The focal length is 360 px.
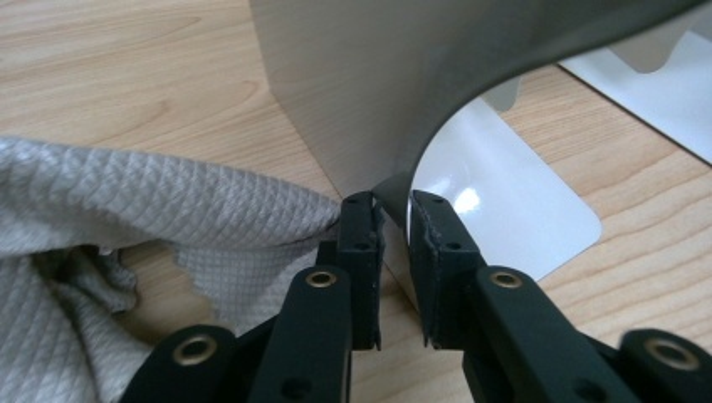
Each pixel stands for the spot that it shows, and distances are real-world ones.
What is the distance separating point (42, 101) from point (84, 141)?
0.036 meters

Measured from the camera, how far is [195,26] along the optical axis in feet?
0.654

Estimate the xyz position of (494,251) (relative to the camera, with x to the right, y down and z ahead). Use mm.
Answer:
(53, 19, 137)

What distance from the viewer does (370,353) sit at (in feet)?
0.386

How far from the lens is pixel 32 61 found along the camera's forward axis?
0.593ft

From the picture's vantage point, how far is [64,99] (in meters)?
0.169

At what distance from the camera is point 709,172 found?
158mm

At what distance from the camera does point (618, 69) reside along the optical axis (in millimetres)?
189

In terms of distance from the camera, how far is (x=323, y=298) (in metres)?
0.065

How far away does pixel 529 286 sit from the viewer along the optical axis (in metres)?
0.068

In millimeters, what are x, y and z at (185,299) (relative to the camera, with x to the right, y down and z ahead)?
(-58, 34, 125)

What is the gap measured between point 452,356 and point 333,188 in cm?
7.6

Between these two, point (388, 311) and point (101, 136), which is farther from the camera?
point (101, 136)

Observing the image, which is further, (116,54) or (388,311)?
(116,54)

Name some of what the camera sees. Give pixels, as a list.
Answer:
- grey quilted cloth (126, 202)

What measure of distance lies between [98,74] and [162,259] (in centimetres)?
11.1

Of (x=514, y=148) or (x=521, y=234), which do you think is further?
(x=514, y=148)

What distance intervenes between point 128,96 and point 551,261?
0.198 metres
